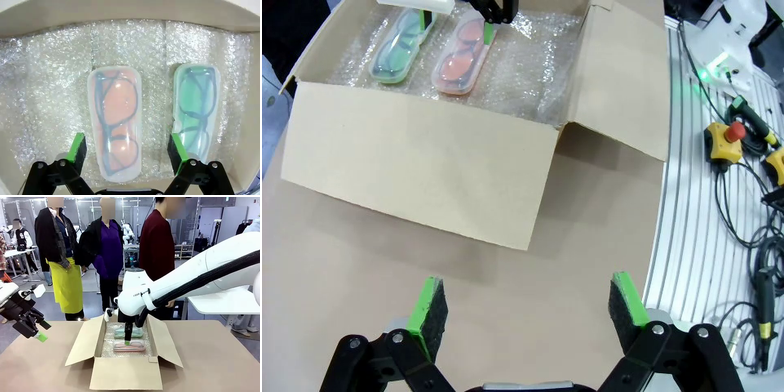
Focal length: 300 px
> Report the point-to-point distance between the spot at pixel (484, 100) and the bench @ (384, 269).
25.8 cm
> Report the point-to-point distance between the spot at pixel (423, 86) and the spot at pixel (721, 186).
64.0 cm
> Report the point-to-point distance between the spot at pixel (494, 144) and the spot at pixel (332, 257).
26.1 cm
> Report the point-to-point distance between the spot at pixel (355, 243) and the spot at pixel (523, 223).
22.5 cm
